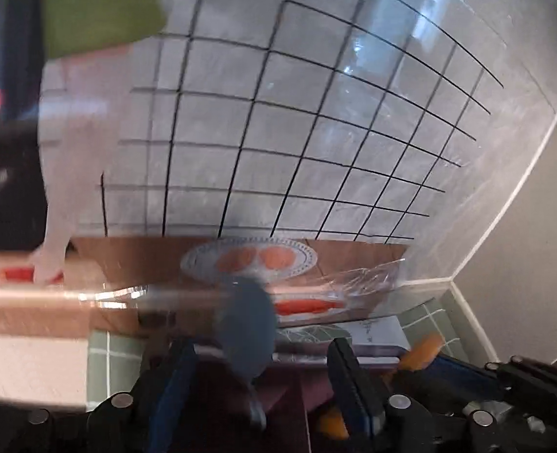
The real-world distance between the spot at (86, 96) and the spot at (364, 377) is approximately 175 millimetres.
From the lens, the spot at (47, 109) is about 115 millimetres away.
The distance from the camera to the spot at (196, 267) minus the distance to the spot at (364, 377) comes out to 142 millimetres.
The distance from the spot at (47, 109) to the spot at (86, 216) is 77 millimetres.
The estimated depth of the spot at (174, 133) from the camera is 154 millimetres.
The depth of the spot at (86, 96) is 121 millimetres.
Measured from the camera, the spot at (216, 266) is 231 millimetres away.
The camera is separated from the spot at (86, 216) by 166 millimetres.
